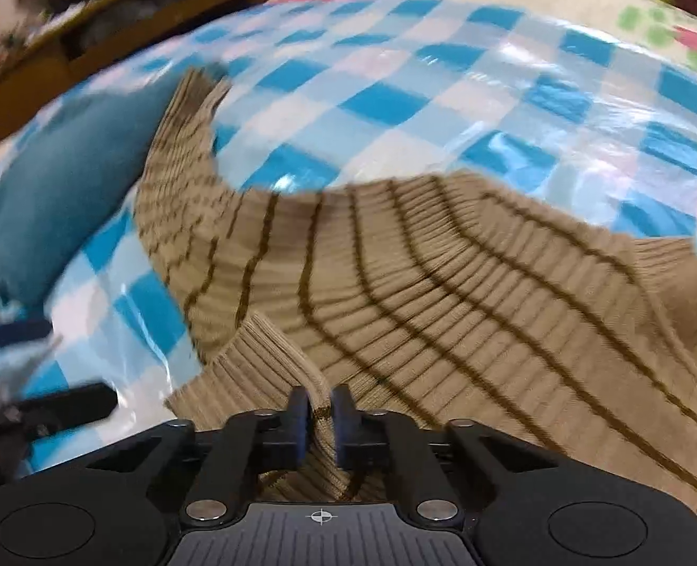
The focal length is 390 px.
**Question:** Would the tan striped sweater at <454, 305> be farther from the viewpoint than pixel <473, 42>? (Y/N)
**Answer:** N

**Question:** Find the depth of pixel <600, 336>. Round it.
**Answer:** About 0.15 m

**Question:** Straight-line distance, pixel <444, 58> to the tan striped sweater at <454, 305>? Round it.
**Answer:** About 0.27 m

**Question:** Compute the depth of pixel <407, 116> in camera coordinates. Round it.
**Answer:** About 0.28 m

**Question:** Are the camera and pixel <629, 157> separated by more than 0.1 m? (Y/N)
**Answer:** Y

